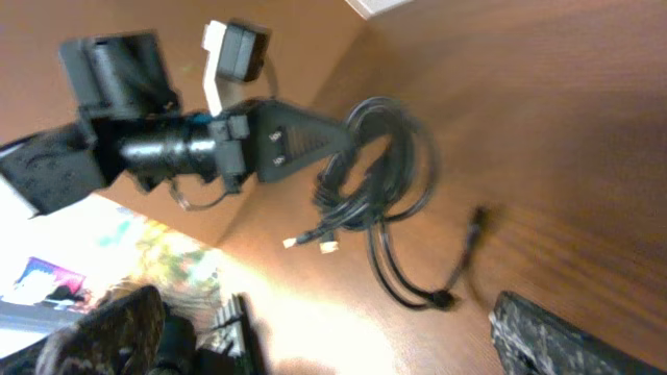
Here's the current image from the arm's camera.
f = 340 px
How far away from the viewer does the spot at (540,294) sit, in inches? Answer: 9.9 in
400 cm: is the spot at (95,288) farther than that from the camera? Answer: No
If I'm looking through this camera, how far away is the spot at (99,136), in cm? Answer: 28.1 cm
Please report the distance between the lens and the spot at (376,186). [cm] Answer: 25.6 cm
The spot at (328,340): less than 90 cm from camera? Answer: Yes
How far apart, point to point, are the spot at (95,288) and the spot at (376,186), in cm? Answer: 258.2 cm
